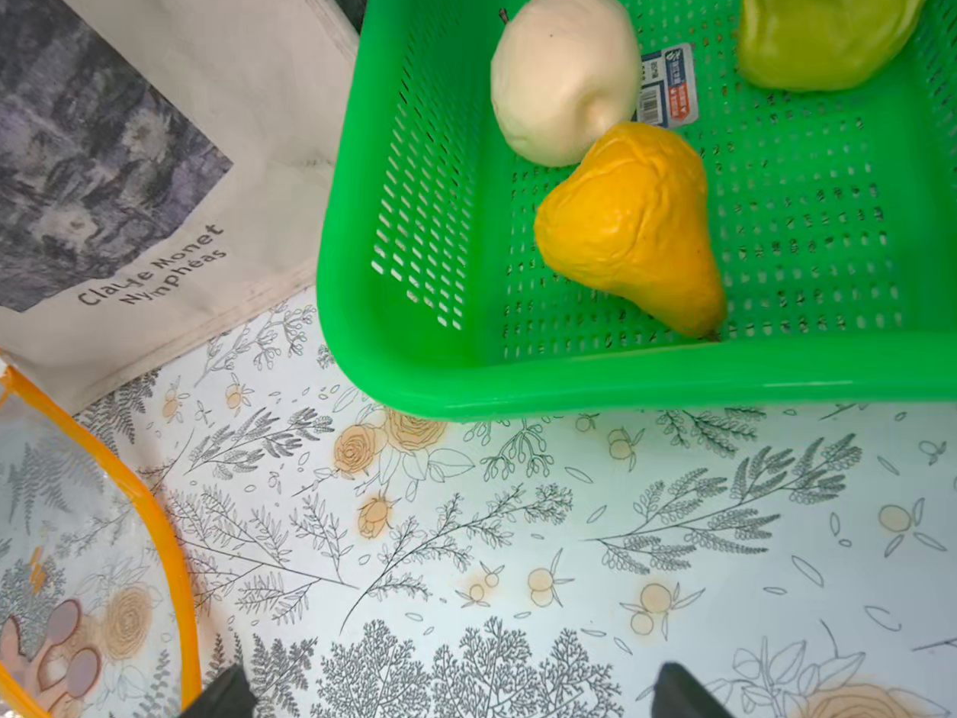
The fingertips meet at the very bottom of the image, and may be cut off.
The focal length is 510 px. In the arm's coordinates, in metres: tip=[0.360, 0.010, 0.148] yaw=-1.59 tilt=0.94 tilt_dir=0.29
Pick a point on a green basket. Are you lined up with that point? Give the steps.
Green basket: at (943, 208)
Going straight down, the gripper lands at: (573, 667)
Offset right in the picture: about 0.164 m
Offset up in the picture: about 0.160 m
Picture right, in the arm's axes = (cos(yaw), sin(yaw)) = (cos(-1.59), sin(-1.59)) = (-0.019, -1.000)
Picture up, in the arm's axes = (-sin(yaw), cos(yaw)) = (1.000, -0.019)
Move = offset right * picture right + offset up * picture up = 0.164 * (-0.019, -1.000) + 0.160 * (1.000, -0.019) = (0.157, -0.167) m
Target = tip + move = (0.360, 0.010) + (0.157, -0.167) = (0.517, -0.157) m
Length of the move = sqrt(0.157^2 + (-0.167)^2) = 0.229 m
Lined up (within 0.02 m)? 0.229 >= 0.02, so no
